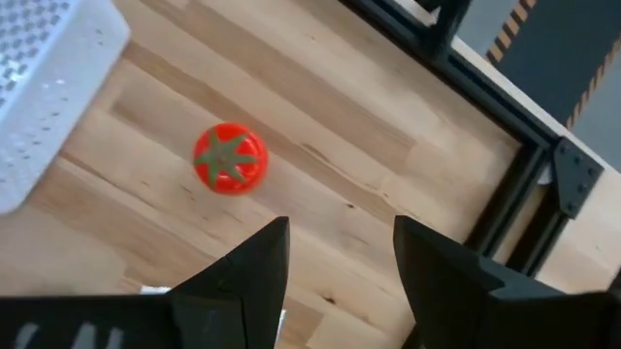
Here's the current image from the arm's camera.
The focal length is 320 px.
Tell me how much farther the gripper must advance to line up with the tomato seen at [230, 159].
It's 118 millimetres.

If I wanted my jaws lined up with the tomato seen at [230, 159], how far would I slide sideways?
Something like 72 millimetres left.

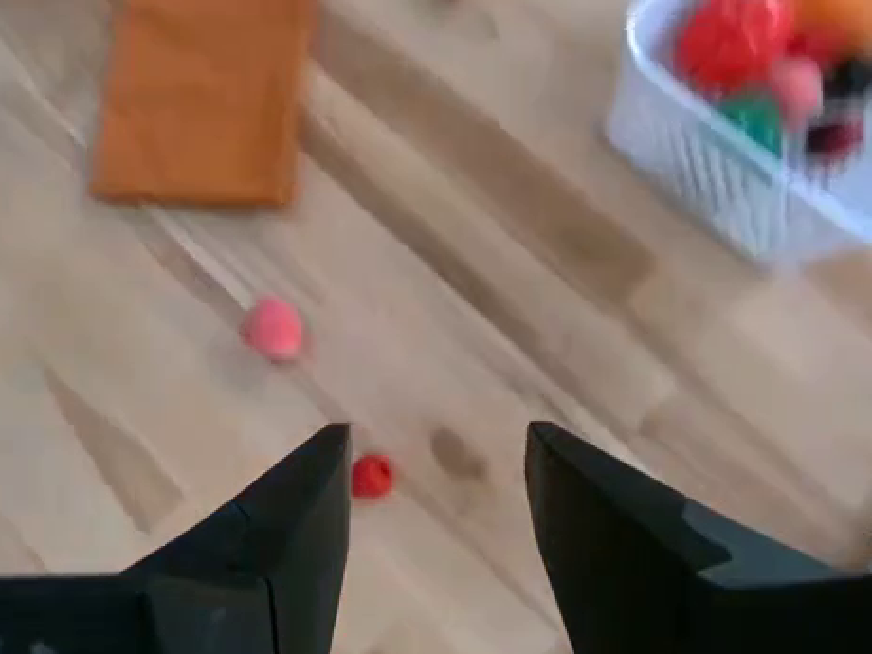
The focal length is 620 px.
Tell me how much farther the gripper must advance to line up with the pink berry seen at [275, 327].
It's 205 millimetres.

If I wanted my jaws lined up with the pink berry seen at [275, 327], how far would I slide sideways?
Something like 70 millimetres left.

